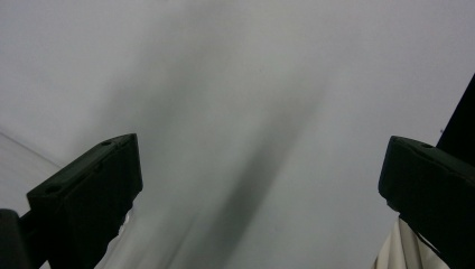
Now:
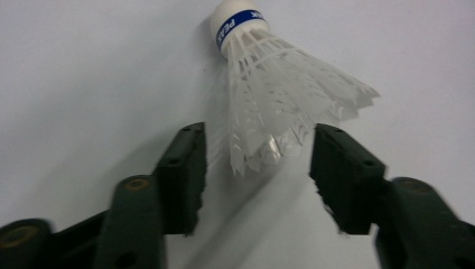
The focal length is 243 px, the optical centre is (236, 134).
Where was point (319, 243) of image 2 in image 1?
[263, 28]
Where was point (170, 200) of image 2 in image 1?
on the gripper
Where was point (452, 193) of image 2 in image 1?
out of view
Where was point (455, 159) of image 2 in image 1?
out of view
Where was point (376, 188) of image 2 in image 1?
on the gripper
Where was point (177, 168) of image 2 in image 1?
on the gripper
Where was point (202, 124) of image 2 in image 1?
on the gripper
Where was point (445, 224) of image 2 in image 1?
on the gripper
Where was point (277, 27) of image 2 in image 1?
out of view
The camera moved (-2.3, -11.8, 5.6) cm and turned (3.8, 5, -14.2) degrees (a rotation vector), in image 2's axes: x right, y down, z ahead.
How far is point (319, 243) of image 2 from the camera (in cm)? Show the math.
Match in image 1: (263, 28)
Lens distortion: small
Without the rotation = (263, 28) rotated by (-3.8, -5, 14.2) degrees = (264, 54)
Parallax in y = 54 - 243 = -189 px
Pixels from centre = 54 - 134 = -80 px
Depth = (focal length * move down - pixels from centre * move ahead) / parallax = (243 * (-11.8) - (-80) * 5.6) / (-189) = (-2867.4 - (-448)) / (-189) = -2419.4 / (-189) = 12.8 cm
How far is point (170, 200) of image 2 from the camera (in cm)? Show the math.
Match in image 1: it moves with the camera, so can't triangulate
Depth by eye: about 7.2 cm
